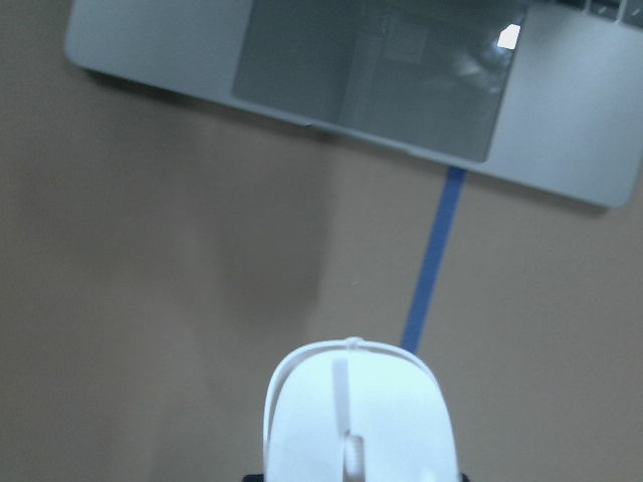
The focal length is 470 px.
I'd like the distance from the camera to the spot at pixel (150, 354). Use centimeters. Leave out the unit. 24.8
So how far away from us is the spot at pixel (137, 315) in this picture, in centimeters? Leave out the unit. 24.6
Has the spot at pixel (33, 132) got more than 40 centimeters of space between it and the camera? No
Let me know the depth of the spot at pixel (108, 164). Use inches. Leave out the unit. 9.5
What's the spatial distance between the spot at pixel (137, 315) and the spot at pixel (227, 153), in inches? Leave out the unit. 3.9
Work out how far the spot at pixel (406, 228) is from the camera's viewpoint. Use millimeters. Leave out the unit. 254
